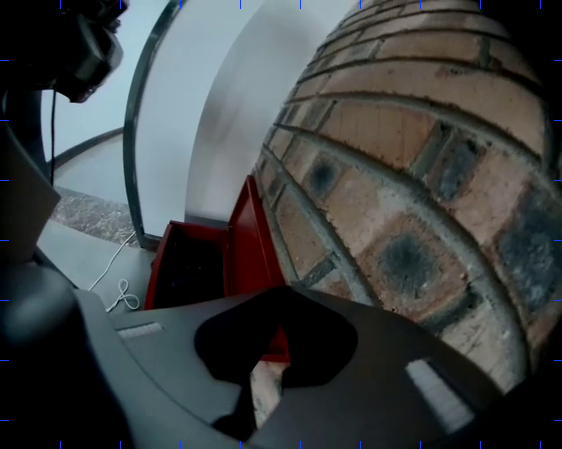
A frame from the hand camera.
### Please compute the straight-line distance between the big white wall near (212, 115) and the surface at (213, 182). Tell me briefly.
Best guess: 19 centimetres.

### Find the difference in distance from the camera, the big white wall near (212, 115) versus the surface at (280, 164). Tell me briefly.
Roughly 4 centimetres farther from the camera.

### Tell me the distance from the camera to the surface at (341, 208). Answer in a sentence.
Its depth is about 10 centimetres.

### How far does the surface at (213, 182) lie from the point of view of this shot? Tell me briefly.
Approximately 38 centimetres.

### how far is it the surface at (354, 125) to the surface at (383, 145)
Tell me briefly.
Approximately 4 centimetres.

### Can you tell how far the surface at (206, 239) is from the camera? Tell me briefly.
Roughly 40 centimetres.

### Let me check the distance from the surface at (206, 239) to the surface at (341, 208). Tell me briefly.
Somewhere around 43 centimetres.

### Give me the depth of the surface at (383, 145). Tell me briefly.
Maybe 7 centimetres.

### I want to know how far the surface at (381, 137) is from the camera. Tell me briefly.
Close to 7 centimetres.

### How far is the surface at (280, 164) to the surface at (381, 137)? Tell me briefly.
Around 16 centimetres, point to point.

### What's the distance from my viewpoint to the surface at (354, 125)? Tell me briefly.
10 centimetres, roughly.

